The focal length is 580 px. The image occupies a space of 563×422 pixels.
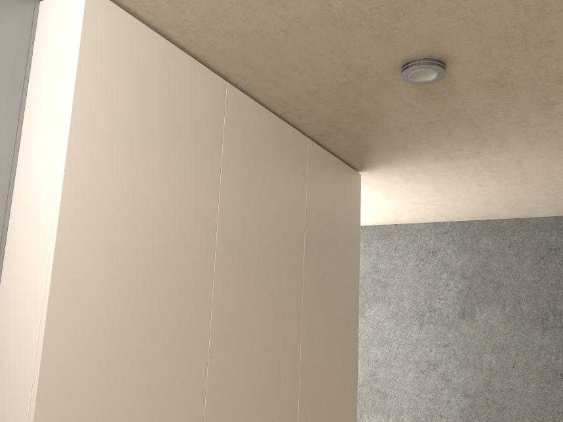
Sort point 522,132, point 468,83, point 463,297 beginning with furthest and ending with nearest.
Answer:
point 463,297
point 522,132
point 468,83

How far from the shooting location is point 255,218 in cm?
265

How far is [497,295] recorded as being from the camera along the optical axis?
503 cm

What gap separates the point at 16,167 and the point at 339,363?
2.22m

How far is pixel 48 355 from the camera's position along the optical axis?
5.30 feet

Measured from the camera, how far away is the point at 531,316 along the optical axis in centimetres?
487

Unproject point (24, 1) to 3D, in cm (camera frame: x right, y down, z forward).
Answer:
(-84, -68, 187)

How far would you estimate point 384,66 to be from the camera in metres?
2.36

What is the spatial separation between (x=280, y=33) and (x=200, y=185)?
0.66m

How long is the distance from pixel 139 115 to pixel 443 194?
2.92 metres

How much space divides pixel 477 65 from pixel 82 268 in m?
1.67

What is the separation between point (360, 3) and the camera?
192cm

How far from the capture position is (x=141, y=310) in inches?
77.2

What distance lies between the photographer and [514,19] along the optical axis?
1.98m

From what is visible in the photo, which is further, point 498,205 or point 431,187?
point 498,205

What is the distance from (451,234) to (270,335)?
10.1ft

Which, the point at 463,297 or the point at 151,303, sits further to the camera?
the point at 463,297

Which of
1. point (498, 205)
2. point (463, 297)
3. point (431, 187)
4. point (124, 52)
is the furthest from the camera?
point (463, 297)

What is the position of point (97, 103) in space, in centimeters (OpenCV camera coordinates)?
(-59, -34, 184)

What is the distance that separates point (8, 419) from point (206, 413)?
82cm

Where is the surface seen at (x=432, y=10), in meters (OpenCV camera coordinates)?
(0.50, -0.66, 1.94)

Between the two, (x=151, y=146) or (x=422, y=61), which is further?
(x=422, y=61)

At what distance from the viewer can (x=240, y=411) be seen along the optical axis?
8.04 ft
